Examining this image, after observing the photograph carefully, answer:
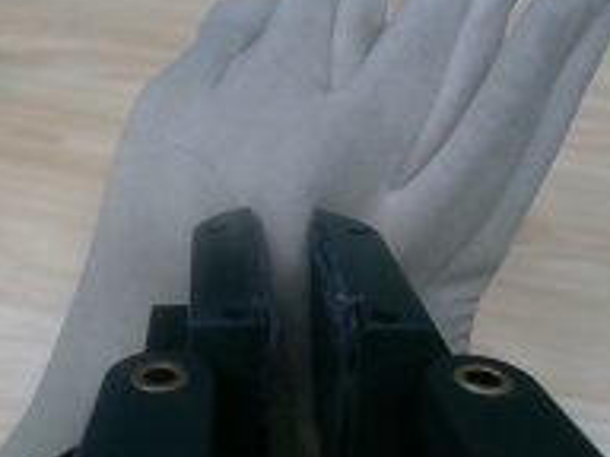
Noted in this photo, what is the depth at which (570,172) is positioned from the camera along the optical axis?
0.310 metres

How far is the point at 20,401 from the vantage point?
0.231 meters

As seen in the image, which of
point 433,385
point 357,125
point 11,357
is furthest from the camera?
point 11,357

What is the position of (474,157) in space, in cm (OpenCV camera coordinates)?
(2.7, -1.1, 11.6)

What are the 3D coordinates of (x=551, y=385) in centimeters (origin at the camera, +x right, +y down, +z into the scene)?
(8.2, 5.3, 24.5)

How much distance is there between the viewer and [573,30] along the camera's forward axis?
12.6 centimetres

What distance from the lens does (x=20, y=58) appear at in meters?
0.353

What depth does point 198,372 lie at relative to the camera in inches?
2.71

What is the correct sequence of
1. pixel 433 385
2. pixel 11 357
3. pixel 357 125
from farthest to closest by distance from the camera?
pixel 11 357, pixel 357 125, pixel 433 385

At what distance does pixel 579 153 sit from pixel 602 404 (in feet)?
0.393

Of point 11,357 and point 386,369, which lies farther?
point 11,357

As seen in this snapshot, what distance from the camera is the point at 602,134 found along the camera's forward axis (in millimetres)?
325

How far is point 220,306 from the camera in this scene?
0.253 feet

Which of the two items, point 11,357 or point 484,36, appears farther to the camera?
point 11,357

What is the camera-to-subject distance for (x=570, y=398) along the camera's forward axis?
0.795 feet

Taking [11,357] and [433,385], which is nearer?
[433,385]

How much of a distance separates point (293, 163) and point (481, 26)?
4.5 centimetres

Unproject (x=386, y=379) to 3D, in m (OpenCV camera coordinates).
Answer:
(0.008, 0.016, 0.076)

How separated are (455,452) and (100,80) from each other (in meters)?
0.318

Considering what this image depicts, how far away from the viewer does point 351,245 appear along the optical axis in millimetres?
92

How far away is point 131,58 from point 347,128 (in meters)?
0.274

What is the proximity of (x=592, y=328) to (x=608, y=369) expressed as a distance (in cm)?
1.6

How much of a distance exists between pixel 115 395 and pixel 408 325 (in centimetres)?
3.1
